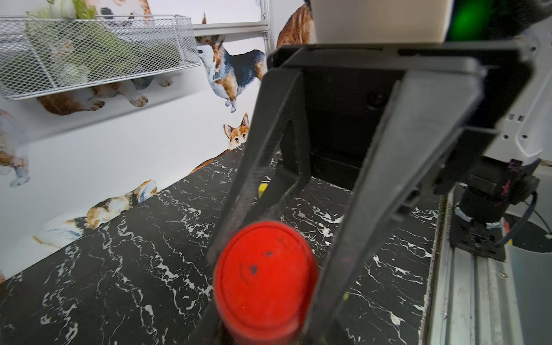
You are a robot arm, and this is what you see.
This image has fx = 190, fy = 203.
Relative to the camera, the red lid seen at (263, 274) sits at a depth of 2.2 inches.
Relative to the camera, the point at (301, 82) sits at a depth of 3.4 inches.
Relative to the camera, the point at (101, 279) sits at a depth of 15.5 inches.
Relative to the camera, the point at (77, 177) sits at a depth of 20.1 inches.
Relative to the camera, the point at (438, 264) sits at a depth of 13.5 inches.
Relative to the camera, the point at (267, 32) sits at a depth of 33.3 inches.
